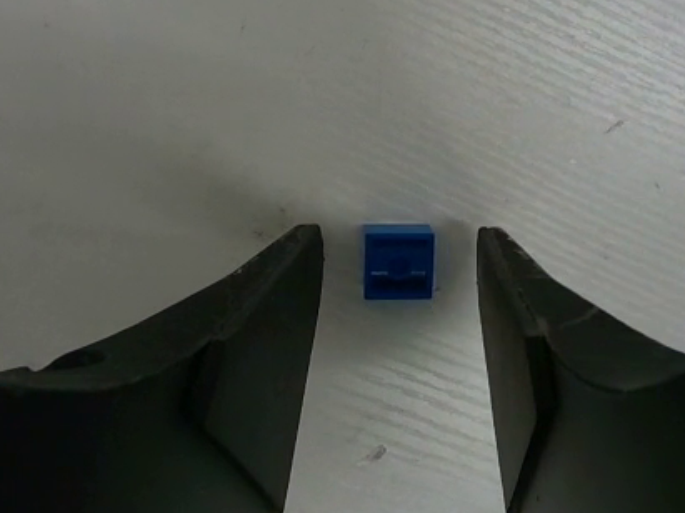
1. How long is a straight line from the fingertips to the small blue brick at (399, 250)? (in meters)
0.004 meters
